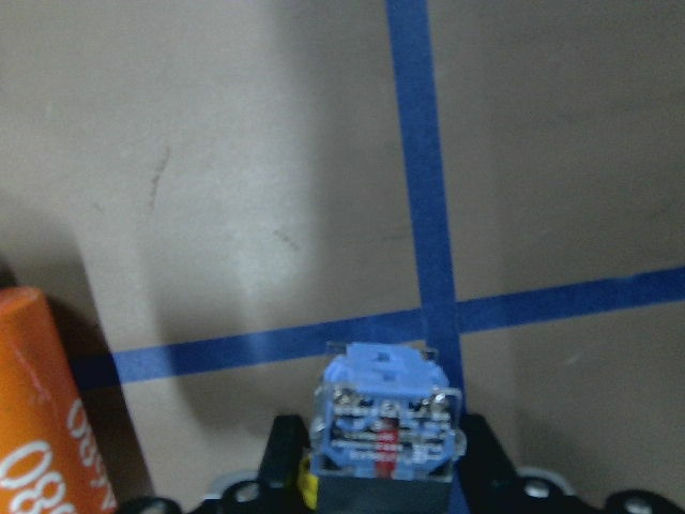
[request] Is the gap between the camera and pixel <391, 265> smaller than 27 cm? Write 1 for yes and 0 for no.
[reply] 1
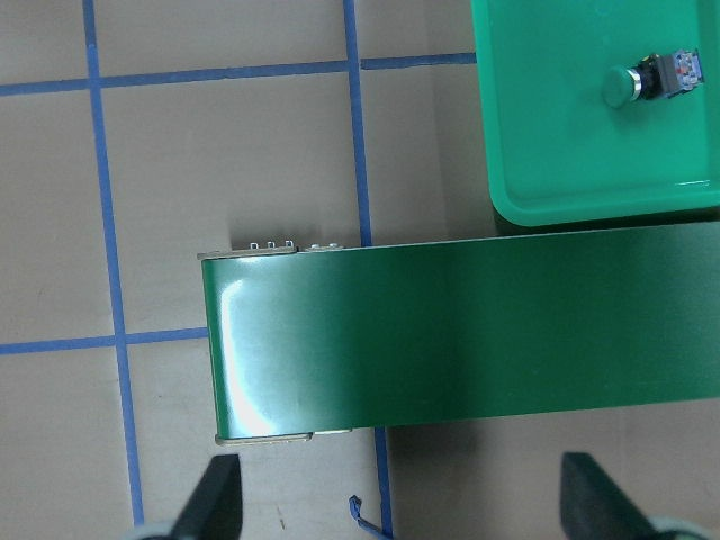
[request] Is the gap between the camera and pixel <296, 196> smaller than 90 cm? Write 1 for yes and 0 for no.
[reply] 1
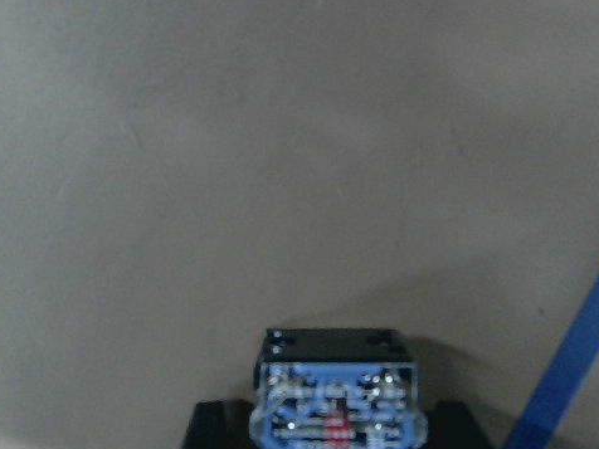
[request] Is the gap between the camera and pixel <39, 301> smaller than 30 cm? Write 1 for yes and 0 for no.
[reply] 1
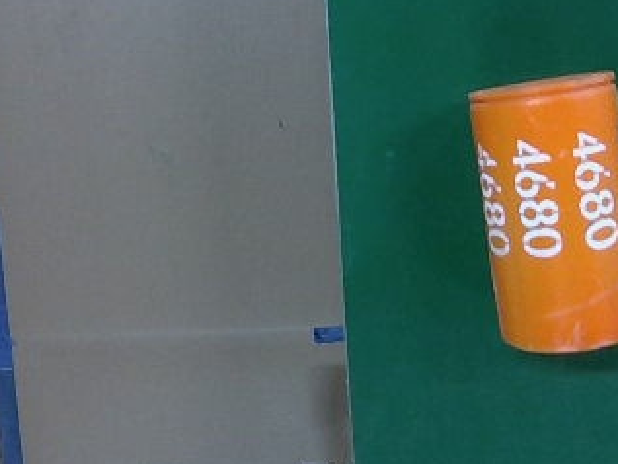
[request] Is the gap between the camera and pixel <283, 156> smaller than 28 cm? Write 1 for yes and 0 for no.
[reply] 0
